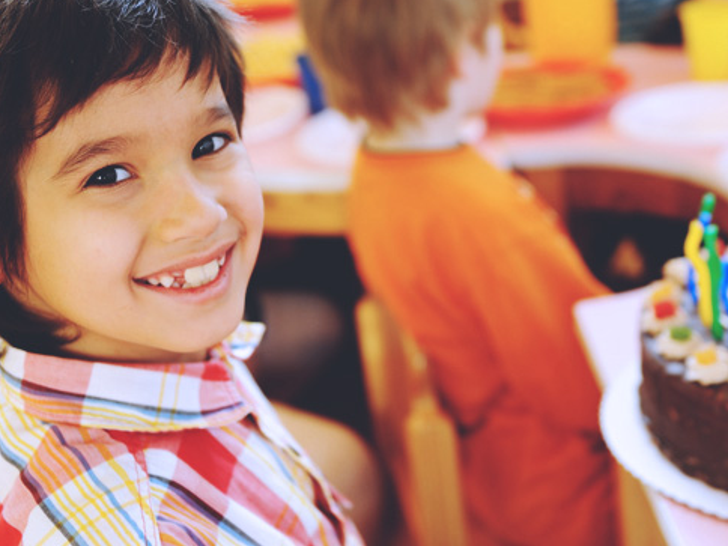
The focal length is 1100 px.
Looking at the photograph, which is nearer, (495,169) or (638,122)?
(495,169)

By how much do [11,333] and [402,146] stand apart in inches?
31.8

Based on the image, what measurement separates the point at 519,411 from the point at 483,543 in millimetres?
210

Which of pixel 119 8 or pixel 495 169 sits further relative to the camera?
pixel 495 169

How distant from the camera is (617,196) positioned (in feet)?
6.60

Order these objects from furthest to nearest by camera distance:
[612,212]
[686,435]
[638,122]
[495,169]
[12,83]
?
1. [612,212]
2. [638,122]
3. [495,169]
4. [686,435]
5. [12,83]

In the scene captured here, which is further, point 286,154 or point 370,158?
point 286,154

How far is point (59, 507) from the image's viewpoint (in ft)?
2.86

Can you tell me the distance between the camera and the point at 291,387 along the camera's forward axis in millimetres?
2304

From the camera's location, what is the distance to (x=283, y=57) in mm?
2661

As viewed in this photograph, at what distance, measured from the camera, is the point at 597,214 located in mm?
2380

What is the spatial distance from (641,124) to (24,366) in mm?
1363

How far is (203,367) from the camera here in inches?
40.3

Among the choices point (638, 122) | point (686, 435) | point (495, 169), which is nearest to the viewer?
point (686, 435)

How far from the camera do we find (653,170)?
6.23 ft

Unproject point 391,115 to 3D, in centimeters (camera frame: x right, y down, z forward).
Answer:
(4, -24, 164)

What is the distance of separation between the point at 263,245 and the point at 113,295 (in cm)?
179

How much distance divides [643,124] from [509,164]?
0.26 meters

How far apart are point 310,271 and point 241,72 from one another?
1.62 metres

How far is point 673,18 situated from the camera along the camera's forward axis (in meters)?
2.81

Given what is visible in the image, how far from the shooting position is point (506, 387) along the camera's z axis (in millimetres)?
1686

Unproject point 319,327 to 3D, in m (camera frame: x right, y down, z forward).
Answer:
(-0.10, 0.12, 2.41)

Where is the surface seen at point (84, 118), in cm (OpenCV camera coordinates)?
(-22, -12, 88)
